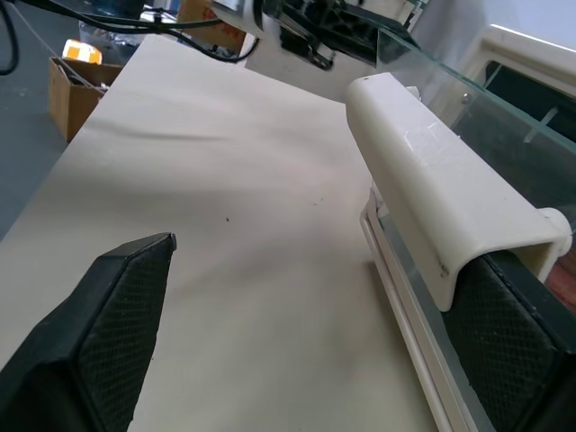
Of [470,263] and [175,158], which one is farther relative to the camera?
[175,158]

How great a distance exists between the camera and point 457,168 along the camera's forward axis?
0.091 metres

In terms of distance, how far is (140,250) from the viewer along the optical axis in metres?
0.081

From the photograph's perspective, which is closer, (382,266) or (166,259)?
(166,259)

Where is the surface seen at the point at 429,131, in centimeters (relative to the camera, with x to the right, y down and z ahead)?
(4.5, -2.6, 10.8)

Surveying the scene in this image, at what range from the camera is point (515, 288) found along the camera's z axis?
6.3cm

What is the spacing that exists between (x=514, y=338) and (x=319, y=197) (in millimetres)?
292

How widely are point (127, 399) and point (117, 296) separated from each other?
0.070ft

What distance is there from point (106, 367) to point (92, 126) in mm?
292

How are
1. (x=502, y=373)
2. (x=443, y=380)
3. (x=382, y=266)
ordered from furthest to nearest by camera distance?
(x=382, y=266) → (x=443, y=380) → (x=502, y=373)

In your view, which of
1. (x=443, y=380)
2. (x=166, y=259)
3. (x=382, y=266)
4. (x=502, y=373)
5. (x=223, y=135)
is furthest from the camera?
(x=223, y=135)

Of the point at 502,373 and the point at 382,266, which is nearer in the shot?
the point at 502,373

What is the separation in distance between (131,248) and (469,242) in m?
0.074

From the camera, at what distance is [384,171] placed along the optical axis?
4.24 inches

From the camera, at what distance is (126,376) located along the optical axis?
0.225 feet

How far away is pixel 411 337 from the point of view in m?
0.209

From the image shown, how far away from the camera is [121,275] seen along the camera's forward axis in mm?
69

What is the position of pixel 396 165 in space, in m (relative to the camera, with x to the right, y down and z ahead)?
(0.032, -0.014, 0.101)

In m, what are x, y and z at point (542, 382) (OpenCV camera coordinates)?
(0.041, 0.027, 0.056)

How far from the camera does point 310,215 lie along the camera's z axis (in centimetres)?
31.7

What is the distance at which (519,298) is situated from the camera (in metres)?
0.061

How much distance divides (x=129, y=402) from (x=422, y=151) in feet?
0.306

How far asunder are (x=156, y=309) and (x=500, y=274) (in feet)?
0.246
